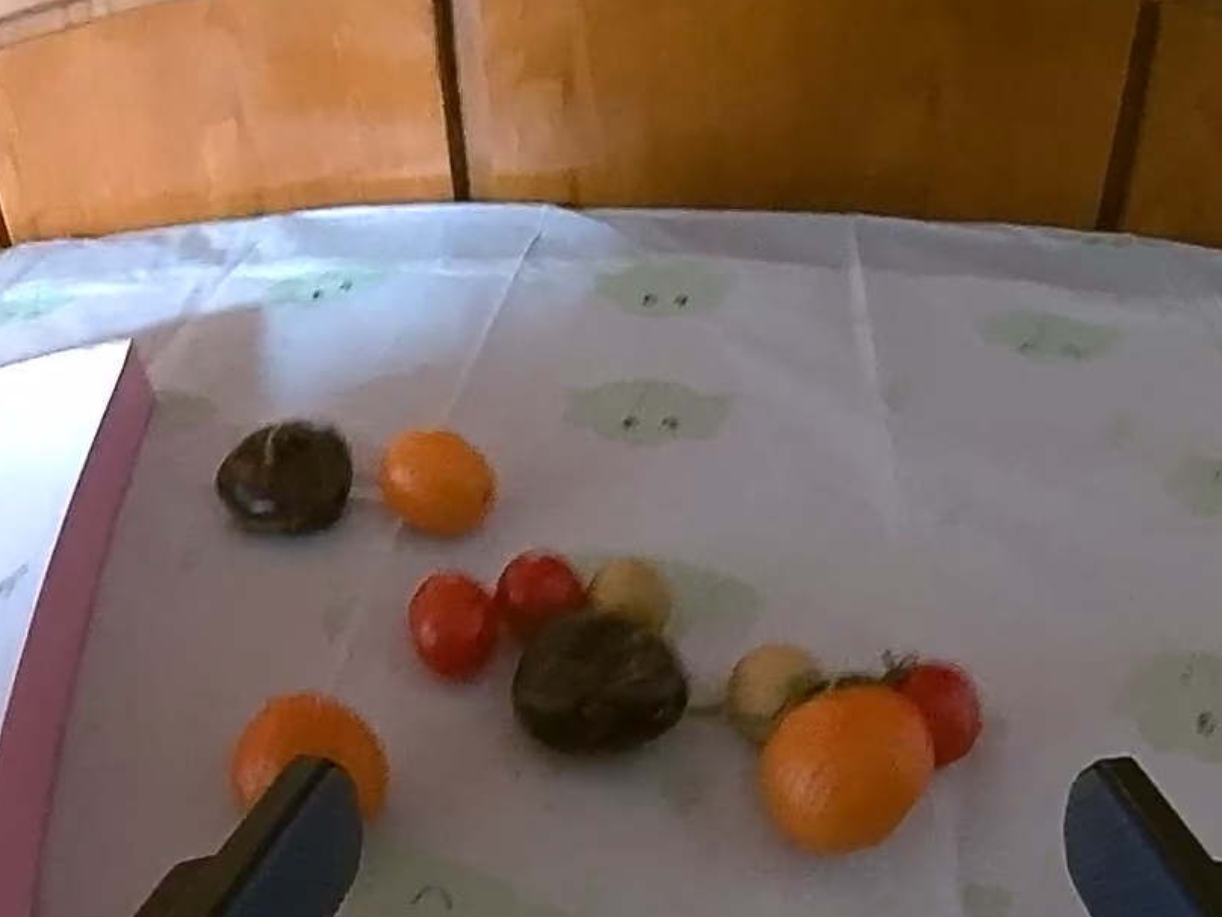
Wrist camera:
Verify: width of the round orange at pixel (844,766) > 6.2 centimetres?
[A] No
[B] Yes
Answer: [A]
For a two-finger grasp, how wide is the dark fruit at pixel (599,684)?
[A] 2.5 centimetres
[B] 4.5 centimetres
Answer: [B]
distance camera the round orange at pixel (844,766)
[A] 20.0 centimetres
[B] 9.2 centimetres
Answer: [A]
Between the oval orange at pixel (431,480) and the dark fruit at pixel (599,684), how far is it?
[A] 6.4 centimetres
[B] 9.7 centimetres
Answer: [B]
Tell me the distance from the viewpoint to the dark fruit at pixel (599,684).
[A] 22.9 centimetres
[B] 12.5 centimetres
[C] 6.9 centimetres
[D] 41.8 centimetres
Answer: [A]
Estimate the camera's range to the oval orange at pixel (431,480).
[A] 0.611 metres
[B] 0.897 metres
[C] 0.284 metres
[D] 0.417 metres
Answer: [C]
